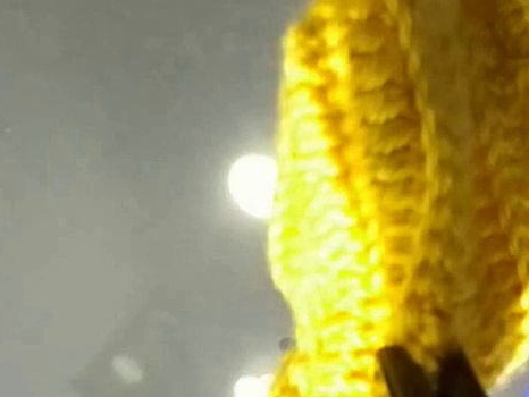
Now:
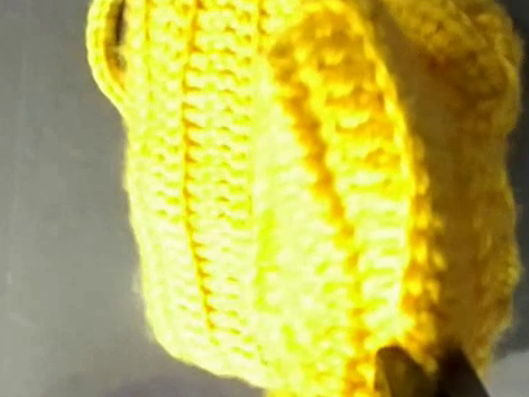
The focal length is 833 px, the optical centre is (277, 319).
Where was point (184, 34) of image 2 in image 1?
out of view
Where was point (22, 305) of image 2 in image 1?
hidden
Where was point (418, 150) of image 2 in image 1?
moved
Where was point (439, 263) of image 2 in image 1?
moved
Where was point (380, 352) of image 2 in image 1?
moved
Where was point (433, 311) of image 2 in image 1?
moved
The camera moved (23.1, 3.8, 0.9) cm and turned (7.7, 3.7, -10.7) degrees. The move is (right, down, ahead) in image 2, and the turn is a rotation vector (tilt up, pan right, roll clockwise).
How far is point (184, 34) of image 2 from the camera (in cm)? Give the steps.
Same point in image 1: out of view, so can't triangulate
Depth ≈ 27.2 cm
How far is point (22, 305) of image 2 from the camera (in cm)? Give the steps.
Same point in image 1: hidden, so can't triangulate
Depth ≈ 43.8 cm
